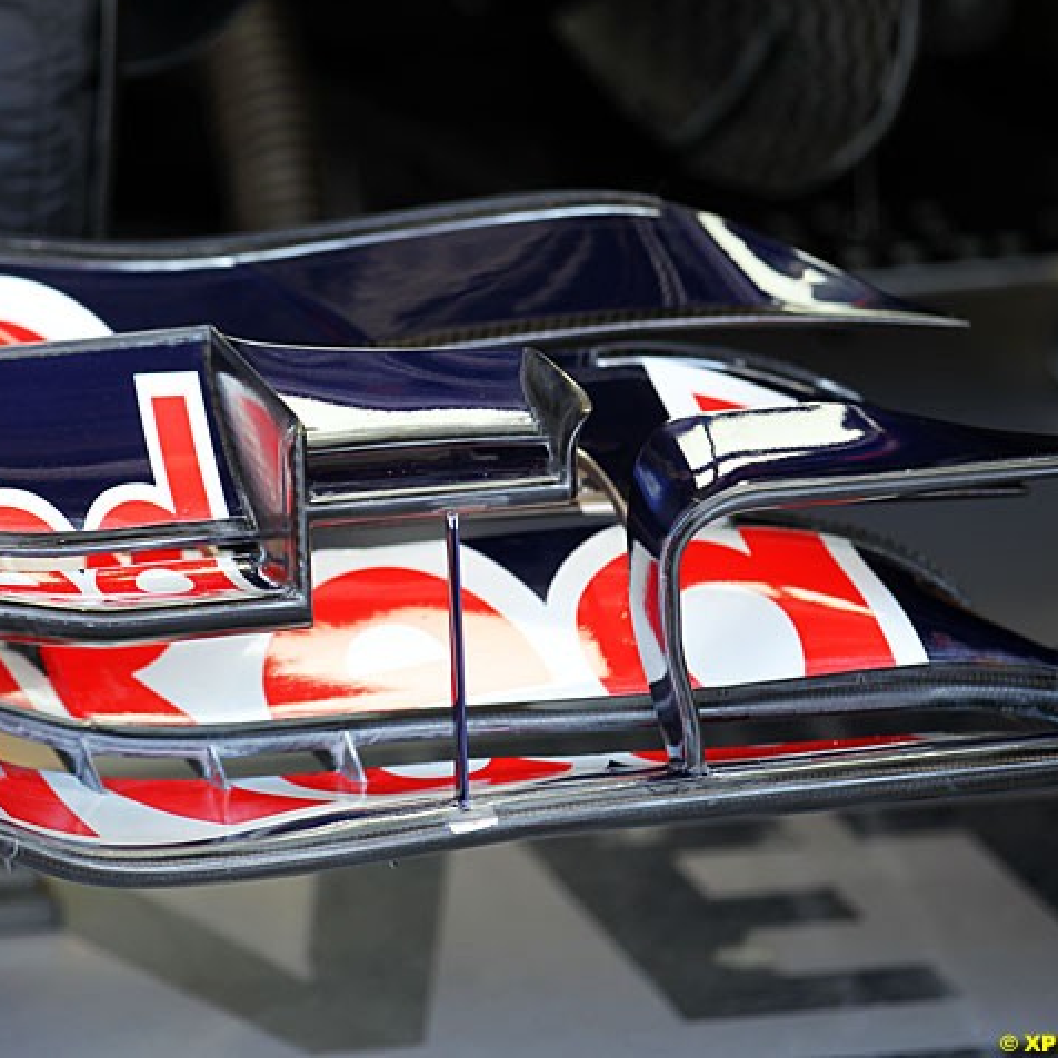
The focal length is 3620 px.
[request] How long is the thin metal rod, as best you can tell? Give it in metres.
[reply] The longest measurement of the thin metal rod is around 0.11 m.
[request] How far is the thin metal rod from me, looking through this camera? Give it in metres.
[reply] From the viewpoint of this photo, the thin metal rod is 1.35 m away.
